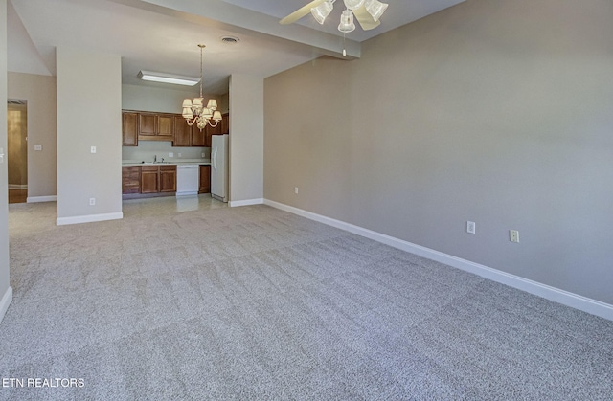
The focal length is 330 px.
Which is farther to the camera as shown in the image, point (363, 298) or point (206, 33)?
point (206, 33)

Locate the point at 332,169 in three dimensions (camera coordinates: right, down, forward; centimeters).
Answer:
(42, -49, 526)

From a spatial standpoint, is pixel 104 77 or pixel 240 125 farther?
pixel 240 125

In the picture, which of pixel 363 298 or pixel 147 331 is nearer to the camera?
pixel 147 331

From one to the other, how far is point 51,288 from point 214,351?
1.82 m

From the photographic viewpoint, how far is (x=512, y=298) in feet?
9.36

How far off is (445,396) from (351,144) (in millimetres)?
3636

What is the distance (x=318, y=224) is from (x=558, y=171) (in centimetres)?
331

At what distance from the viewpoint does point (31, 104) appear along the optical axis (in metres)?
6.98

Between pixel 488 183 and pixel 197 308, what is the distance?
288cm

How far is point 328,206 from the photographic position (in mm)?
5426

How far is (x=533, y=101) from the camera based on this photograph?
113 inches

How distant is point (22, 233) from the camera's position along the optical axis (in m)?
4.55

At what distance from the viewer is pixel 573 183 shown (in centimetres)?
269

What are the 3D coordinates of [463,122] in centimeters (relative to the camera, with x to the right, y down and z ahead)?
(161, -81, 341)

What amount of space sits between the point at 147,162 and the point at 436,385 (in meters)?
8.10

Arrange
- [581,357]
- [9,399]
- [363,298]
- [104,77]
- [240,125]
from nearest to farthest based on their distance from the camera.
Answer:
[9,399]
[581,357]
[363,298]
[104,77]
[240,125]

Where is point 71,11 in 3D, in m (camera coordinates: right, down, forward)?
(-2.55, -2.05, 3.60)

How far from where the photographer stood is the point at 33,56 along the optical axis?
5.94 m

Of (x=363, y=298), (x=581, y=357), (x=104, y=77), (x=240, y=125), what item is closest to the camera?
(x=581, y=357)

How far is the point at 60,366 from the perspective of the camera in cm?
185

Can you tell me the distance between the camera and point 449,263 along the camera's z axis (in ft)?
11.9

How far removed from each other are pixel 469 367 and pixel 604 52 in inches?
98.9
